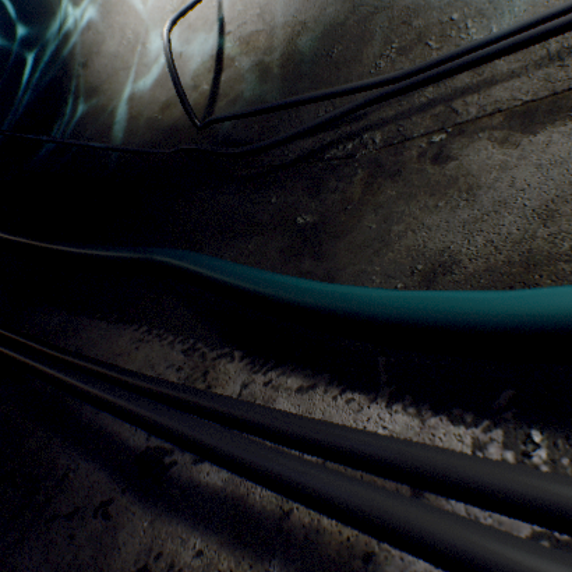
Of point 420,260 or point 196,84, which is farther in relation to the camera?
point 196,84

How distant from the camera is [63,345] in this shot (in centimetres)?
180

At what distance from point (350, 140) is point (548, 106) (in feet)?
2.46

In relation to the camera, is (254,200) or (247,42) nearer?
(254,200)

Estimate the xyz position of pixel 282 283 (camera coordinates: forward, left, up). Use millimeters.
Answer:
(1156, 10, 11)

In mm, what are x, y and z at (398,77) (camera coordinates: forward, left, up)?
(1630, -425, 795)

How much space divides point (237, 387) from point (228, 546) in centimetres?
40

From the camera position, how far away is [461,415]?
2.70ft

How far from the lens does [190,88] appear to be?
2.70 m

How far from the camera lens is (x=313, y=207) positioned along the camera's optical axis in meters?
1.67

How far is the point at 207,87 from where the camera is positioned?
2.60m

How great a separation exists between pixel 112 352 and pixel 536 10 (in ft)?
6.08

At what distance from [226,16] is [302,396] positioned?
2.47 metres

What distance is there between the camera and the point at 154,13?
9.81 feet

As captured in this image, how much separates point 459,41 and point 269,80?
3.35 feet

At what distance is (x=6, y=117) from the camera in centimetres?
369

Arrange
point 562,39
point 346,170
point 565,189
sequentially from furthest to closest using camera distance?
point 346,170, point 562,39, point 565,189

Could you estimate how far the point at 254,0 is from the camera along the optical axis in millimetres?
2445

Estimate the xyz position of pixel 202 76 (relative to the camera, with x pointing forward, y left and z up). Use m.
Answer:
(2.66, 0.52, 1.32)

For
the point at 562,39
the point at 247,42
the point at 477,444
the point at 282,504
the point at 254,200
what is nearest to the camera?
the point at 477,444

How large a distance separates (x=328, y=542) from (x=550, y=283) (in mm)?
632

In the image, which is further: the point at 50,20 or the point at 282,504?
the point at 50,20

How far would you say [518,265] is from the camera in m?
0.97
